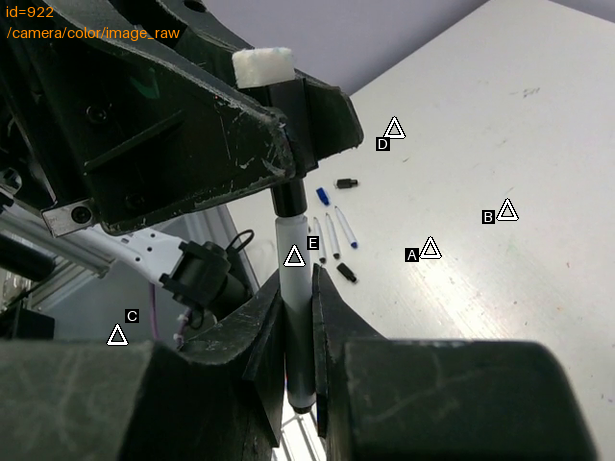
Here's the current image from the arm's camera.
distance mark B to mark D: 250 mm
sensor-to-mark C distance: 678 mm
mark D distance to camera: 661 mm
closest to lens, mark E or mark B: Mark E
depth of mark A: 521 mm
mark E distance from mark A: 448 mm
